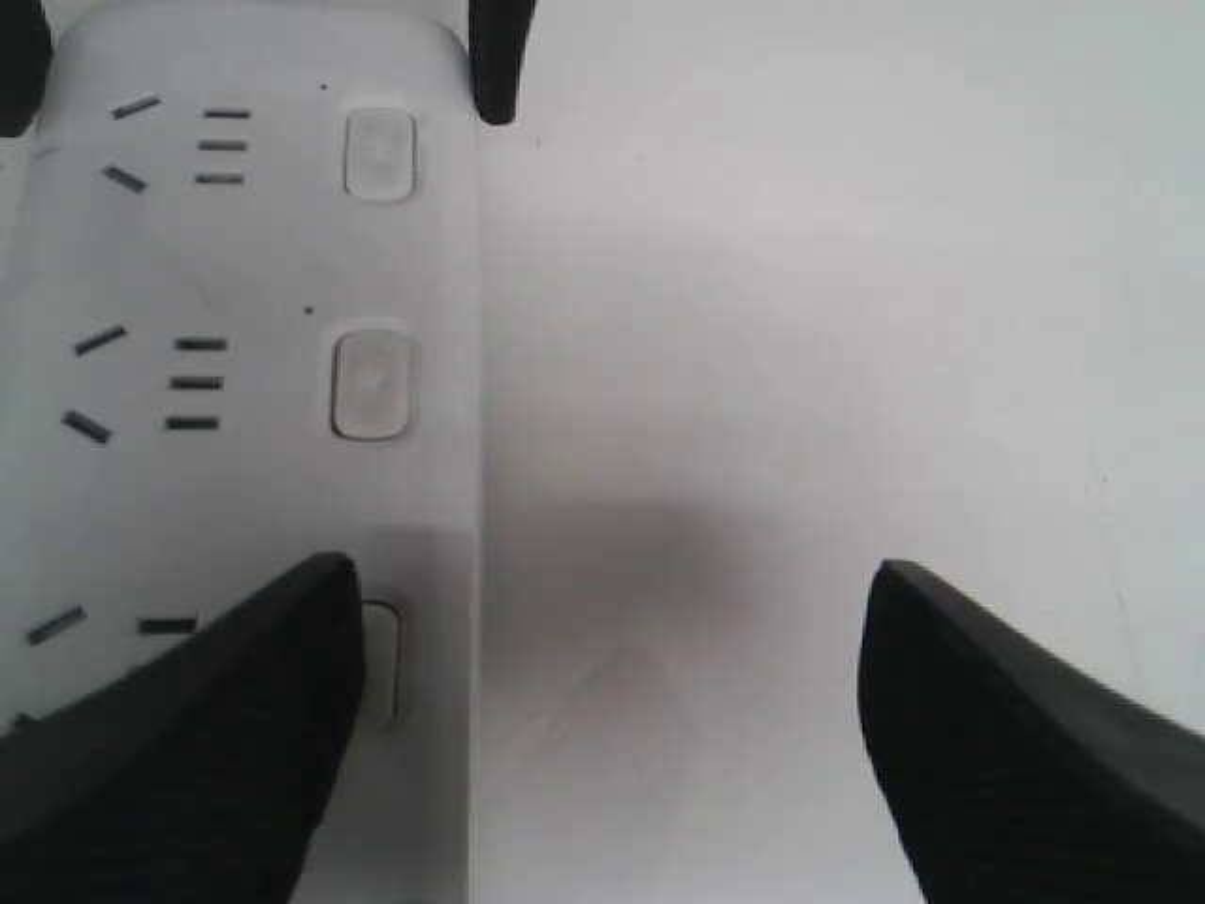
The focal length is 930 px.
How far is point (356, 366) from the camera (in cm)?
13.6
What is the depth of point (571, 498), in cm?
16.1
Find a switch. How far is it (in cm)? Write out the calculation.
Location: (383, 661)
Edge pixels: (378, 732), (382, 602)
Size in pixels = √((382 - 378)² + (732 - 602)²) = 130 px
Real size ≈ 1.6 cm
Depth = focal length × real size / size in pixels = 930 × 1.6 / 130 = 11.4 cm
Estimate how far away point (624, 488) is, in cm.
16.3
